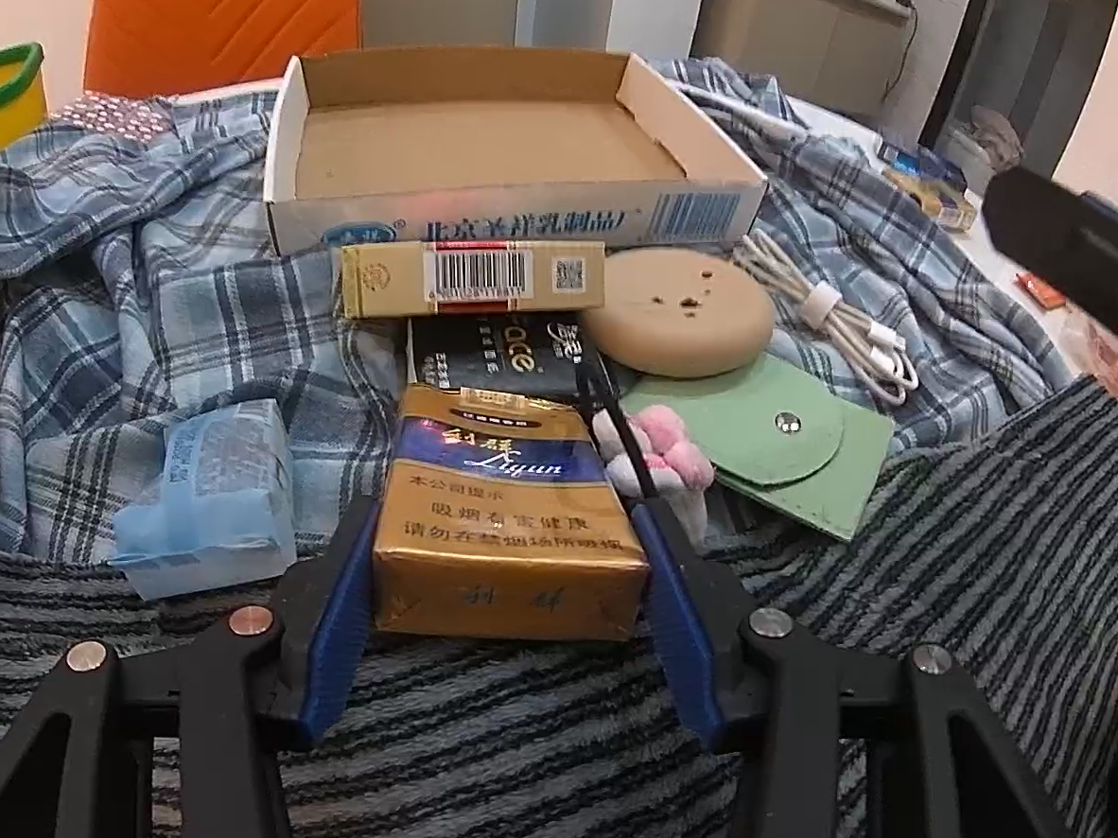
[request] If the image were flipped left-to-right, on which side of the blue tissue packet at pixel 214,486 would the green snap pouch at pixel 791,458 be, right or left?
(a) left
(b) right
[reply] (a) left
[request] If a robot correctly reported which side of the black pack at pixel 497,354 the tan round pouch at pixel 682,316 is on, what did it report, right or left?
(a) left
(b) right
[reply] (b) right
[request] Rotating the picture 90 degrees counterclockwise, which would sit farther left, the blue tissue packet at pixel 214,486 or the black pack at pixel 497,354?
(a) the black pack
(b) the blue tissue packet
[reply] (a) the black pack
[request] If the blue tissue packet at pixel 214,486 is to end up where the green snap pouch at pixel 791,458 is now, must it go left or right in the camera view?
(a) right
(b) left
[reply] (a) right
